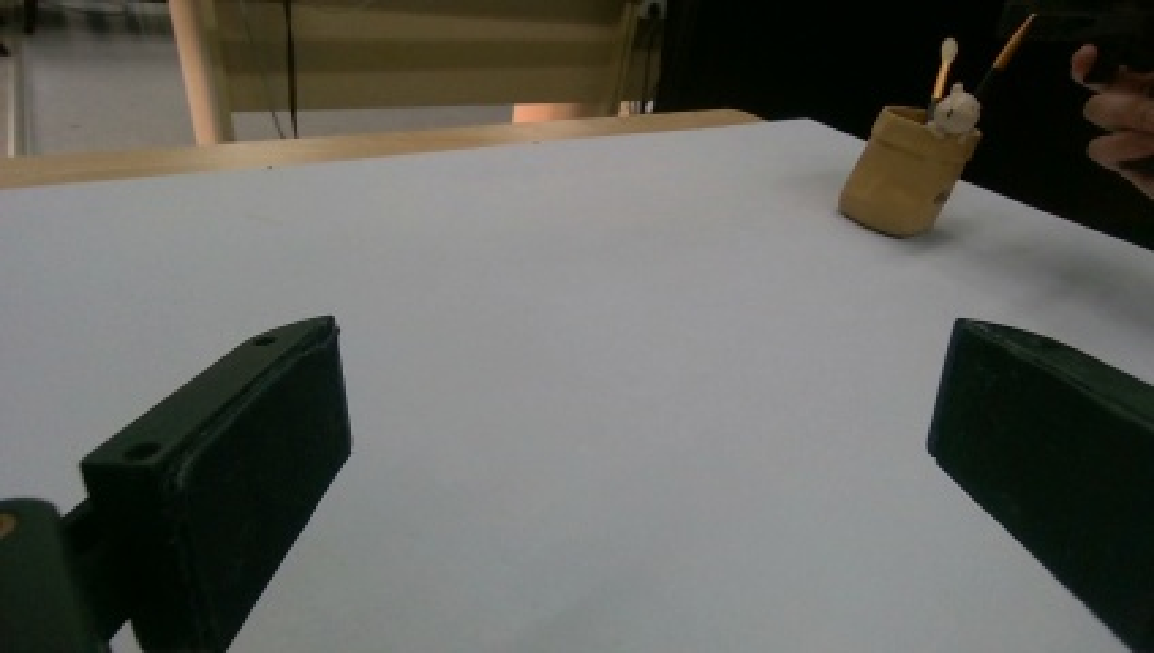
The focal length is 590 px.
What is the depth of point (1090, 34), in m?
0.374
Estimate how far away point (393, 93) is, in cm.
155.1
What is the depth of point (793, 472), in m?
0.222
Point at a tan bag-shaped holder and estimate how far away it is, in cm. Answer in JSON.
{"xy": [910, 161], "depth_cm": 41.0}
